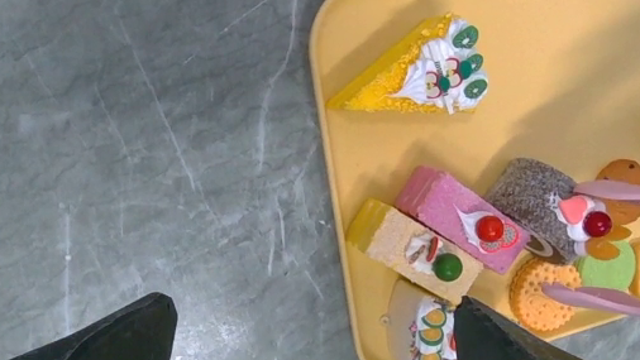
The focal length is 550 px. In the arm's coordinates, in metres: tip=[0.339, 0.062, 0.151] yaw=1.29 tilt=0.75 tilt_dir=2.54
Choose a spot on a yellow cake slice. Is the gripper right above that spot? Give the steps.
Yellow cake slice: at (426, 78)
Where the gripper would land: (245, 224)
Offset right in the picture ~ 0.079 m
Offset up in the picture ~ 0.072 m
Picture right, in the arm's axes = (cos(yaw), sin(yaw)) = (cos(1.29), sin(1.29)) = (0.277, 0.961)
Picture up, in the arm's axes = (-sin(yaw), cos(yaw)) = (-0.961, 0.277)
Move = offset right * picture right + offset up * picture up = 0.079 * (0.277, 0.961) + 0.072 * (-0.961, 0.277) = (-0.047, 0.096) m
Target = tip + move = (0.339, 0.062) + (-0.047, 0.096) = (0.292, 0.158) m
Distance to move = sqrt((-0.047)**2 + 0.096**2) = 0.107 m
Lined up (within 0.02 m)? 0.107 >= 0.02, so no
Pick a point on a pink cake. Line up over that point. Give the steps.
Pink cake: at (436, 200)
Where the gripper would land: (245, 224)
Offset right in the picture ~ 0.090 m
Offset up in the picture ~ 0.015 m
Picture right, in the arm's axes = (cos(yaw), sin(yaw)) = (cos(1.29), sin(1.29)) = (0.277, 0.961)
Picture up, in the arm's axes = (-sin(yaw), cos(yaw)) = (-0.961, 0.277)
Move = offset right * picture right + offset up * picture up = 0.090 * (0.277, 0.961) + 0.015 * (-0.961, 0.277) = (0.011, 0.091) m
Target = tip + move = (0.339, 0.062) + (0.011, 0.091) = (0.350, 0.153) m
Distance to move = sqrt(0.011**2 + 0.091**2) = 0.092 m
Already lined up (within 0.02 m)? 0.092 >= 0.02, so no
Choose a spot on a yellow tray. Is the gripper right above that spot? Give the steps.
Yellow tray: at (616, 25)
Where the gripper would land: (245, 224)
Offset right in the picture ~ 0.219 m
Offset up in the picture ~ 0.112 m
Picture right, in the arm's axes = (cos(yaw), sin(yaw)) = (cos(1.29), sin(1.29)) = (0.277, 0.961)
Picture up, in the arm's axes = (-sin(yaw), cos(yaw)) = (-0.961, 0.277)
Move = offset right * picture right + offset up * picture up = 0.219 * (0.277, 0.961) + 0.112 * (-0.961, 0.277) = (-0.047, 0.241) m
Target = tip + move = (0.339, 0.062) + (-0.047, 0.241) = (0.292, 0.303) m
Distance to move = sqrt((-0.047)**2 + 0.241**2) = 0.246 m
Lined up (within 0.02 m)? 0.246 >= 0.02, so no
